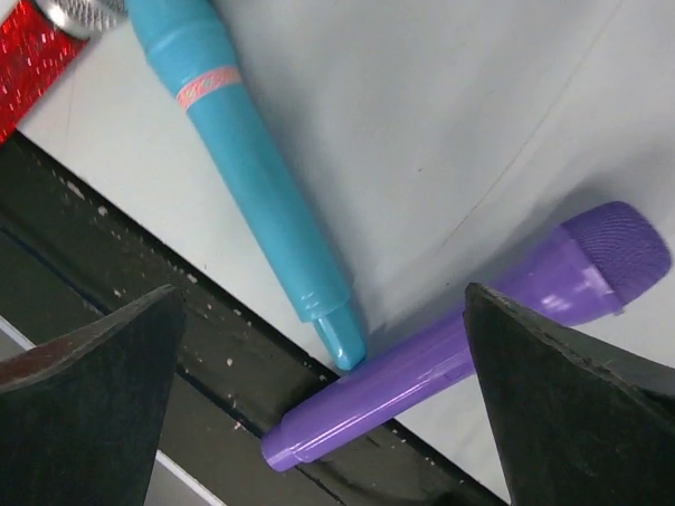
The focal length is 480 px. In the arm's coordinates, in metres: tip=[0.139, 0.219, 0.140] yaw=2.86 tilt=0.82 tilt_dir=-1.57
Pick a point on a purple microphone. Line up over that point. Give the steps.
Purple microphone: at (601, 259)
Where the gripper would land: (389, 246)
Error right in the picture ≈ 0.097 m
Error up in the picture ≈ 0.003 m
Picture right, in the arm's axes = (cos(yaw), sin(yaw)) = (cos(2.86), sin(2.86)) = (-0.961, 0.278)
Picture up, in the arm's axes = (-sin(yaw), cos(yaw)) = (-0.278, -0.961)
Move = error right × picture right + error up × picture up = 0.097 × (-0.961, 0.278) + 0.003 × (-0.278, -0.961) = (-0.094, 0.024) m
Goal = tip + move = (0.139, 0.219) + (-0.094, 0.024) = (0.045, 0.243) m
Length of the move = √((-0.094)² + 0.024²) = 0.097 m
Already lined up (within 0.02 m)? 0.097 ≥ 0.02, so no
